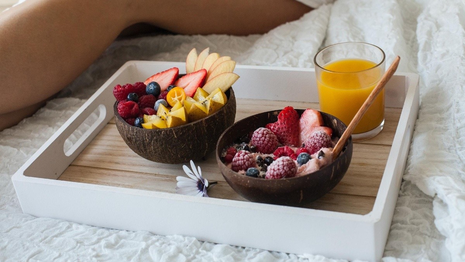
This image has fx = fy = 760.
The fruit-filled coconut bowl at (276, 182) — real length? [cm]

13.0 cm

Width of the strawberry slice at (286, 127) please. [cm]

3.3 cm

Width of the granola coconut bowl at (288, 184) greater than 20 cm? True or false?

false

